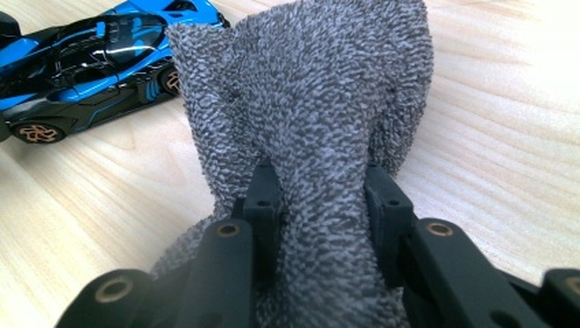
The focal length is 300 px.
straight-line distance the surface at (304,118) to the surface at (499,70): 120 mm
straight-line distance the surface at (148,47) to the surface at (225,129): 101 mm
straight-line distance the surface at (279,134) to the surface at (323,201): 25 mm
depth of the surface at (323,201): 71 mm
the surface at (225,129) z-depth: 96 mm
